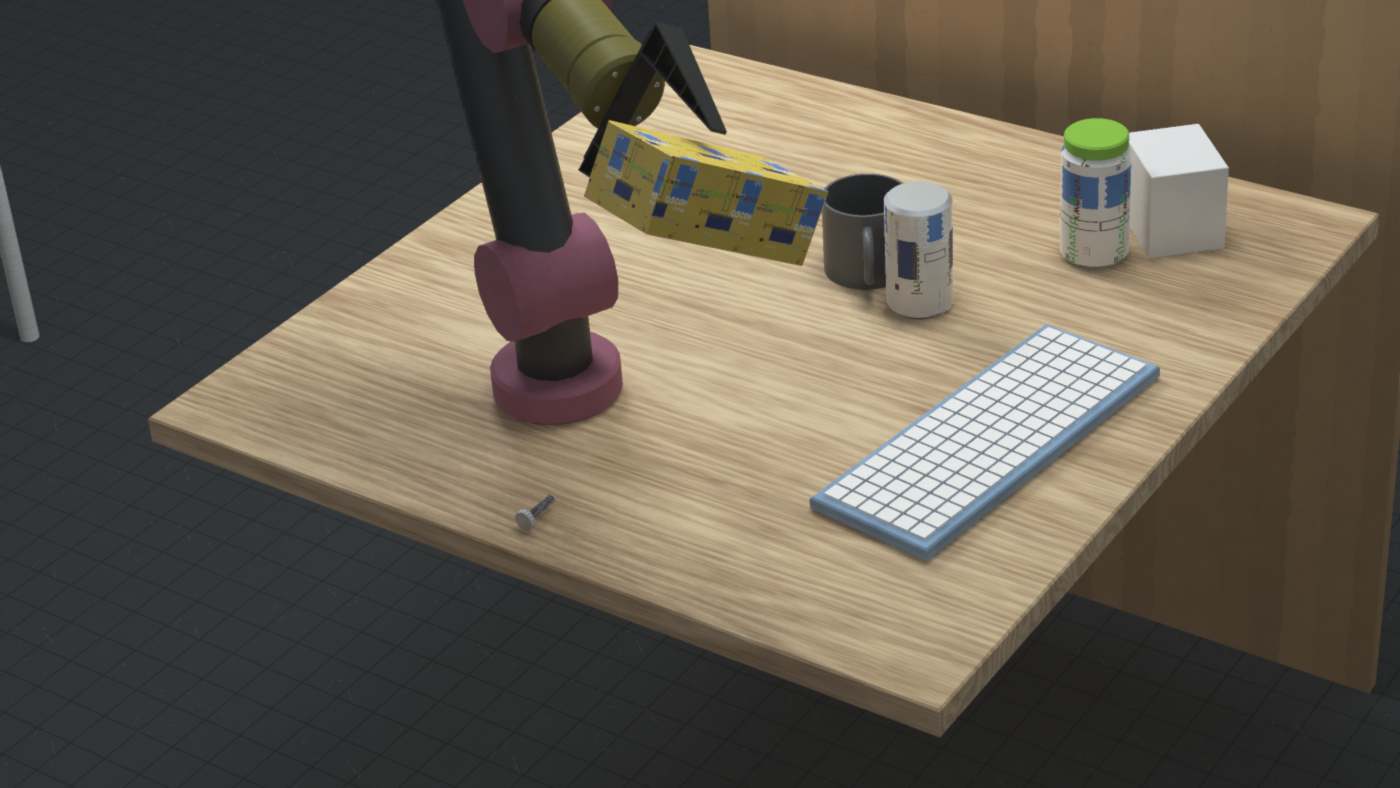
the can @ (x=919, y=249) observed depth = 9 feet
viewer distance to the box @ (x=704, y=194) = 7 feet
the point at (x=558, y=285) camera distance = 8 feet
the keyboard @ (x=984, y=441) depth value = 8 feet
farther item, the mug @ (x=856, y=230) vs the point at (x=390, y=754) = The point at (x=390, y=754)
